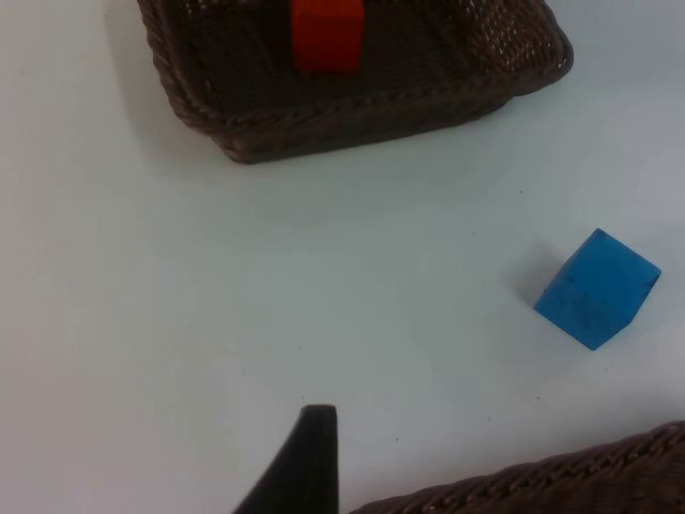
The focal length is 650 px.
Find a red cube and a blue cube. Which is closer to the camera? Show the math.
Red cube: at (326, 33), depth: about 47.6 cm
Blue cube: at (595, 289), depth: about 41.2 cm
Comparison: 41.2 < 47.6
Closer to the camera: blue cube
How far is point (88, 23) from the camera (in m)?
0.53
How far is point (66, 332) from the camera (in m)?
0.40
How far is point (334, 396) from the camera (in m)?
0.40
